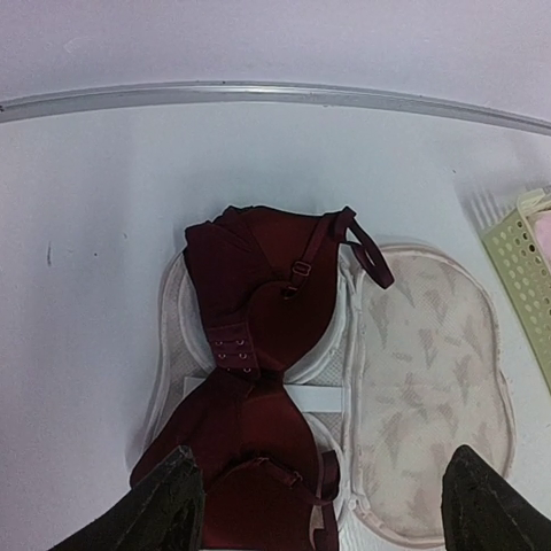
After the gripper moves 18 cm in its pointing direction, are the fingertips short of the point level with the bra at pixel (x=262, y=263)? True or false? true
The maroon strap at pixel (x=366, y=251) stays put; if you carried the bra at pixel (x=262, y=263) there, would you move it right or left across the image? right
